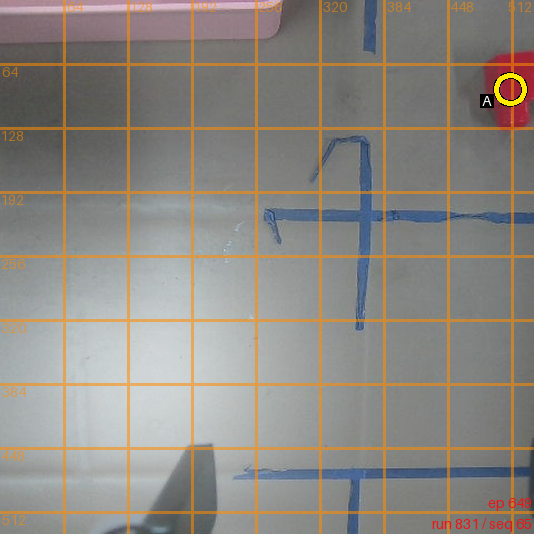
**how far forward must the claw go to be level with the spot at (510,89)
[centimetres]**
26.2cm

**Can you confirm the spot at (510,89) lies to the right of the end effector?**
yep

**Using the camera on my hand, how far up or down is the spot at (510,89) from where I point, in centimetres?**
up: 17.5cm

